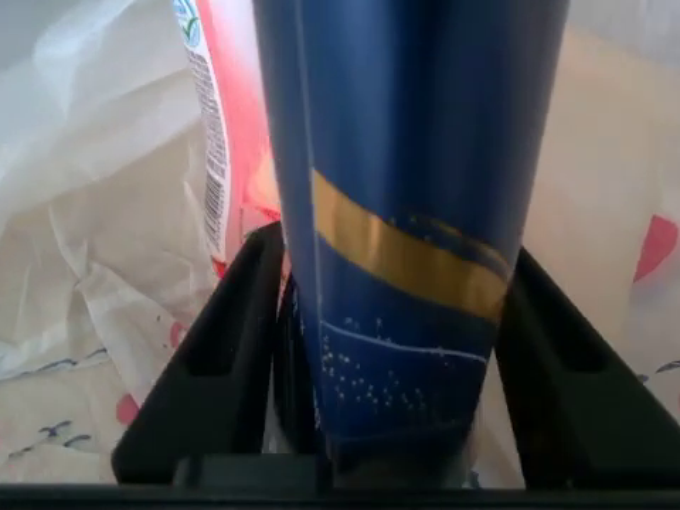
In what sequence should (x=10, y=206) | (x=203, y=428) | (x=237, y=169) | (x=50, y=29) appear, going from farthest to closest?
1. (x=10, y=206)
2. (x=50, y=29)
3. (x=237, y=169)
4. (x=203, y=428)

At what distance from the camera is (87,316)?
176mm

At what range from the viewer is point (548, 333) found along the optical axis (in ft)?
0.285

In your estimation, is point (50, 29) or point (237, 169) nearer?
point (237, 169)

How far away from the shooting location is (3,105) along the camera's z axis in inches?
6.83

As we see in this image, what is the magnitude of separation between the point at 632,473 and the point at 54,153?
224mm

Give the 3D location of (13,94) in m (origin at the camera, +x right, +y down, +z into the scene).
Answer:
(-0.122, -0.060, 0.173)

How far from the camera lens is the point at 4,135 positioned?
0.181m

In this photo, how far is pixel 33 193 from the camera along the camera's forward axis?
0.205 m

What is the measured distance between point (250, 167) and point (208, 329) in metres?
0.059

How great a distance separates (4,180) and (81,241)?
3.7cm

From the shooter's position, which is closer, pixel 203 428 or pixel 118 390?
pixel 203 428

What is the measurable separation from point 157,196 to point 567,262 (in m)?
0.186

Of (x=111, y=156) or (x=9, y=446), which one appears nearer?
(x=9, y=446)

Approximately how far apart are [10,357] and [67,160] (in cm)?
8.9

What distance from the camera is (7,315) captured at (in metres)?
0.175

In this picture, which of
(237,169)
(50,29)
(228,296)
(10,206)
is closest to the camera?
(228,296)

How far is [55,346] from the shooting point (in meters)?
0.166

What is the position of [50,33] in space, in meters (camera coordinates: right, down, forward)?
(-0.105, -0.080, 0.167)

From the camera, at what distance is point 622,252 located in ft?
0.591

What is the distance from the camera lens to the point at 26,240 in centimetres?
20.2

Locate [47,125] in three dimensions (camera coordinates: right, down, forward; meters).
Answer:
(-0.118, -0.052, 0.187)
